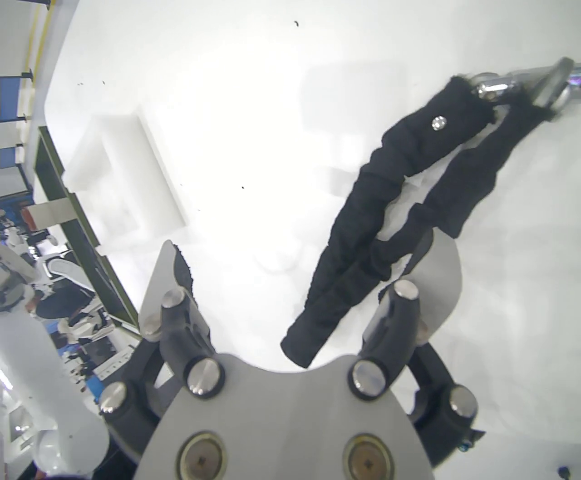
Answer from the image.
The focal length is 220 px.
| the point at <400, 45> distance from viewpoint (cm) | 11.9 |
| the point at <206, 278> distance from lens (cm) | 33.1 |
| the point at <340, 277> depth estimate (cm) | 17.1 |
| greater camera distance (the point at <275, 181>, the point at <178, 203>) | point at <178, 203> |
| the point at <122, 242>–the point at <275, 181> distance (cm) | 28.0 |
